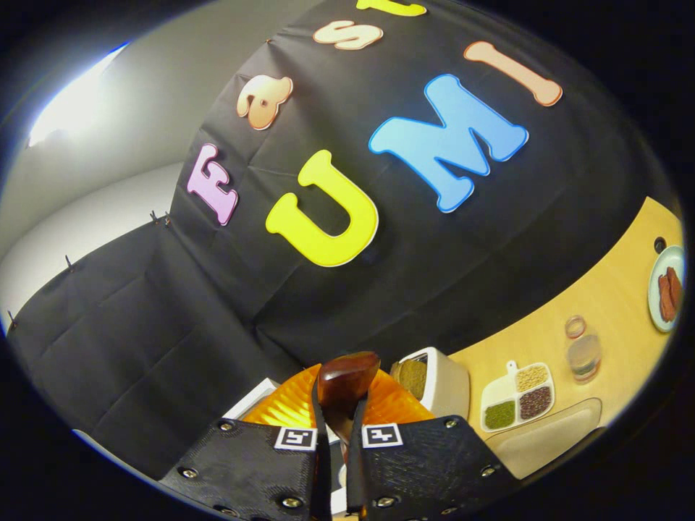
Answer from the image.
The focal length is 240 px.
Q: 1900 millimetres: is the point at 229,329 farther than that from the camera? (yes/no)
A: no
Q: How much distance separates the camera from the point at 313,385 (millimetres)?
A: Somewhere near 105 millimetres.
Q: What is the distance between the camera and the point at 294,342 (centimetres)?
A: 83.4 centimetres or so.
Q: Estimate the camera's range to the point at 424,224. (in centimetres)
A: Looks like 54.4 centimetres.
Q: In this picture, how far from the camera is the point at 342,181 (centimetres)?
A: It's 56.5 centimetres away.
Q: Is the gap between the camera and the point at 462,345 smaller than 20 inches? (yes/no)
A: no
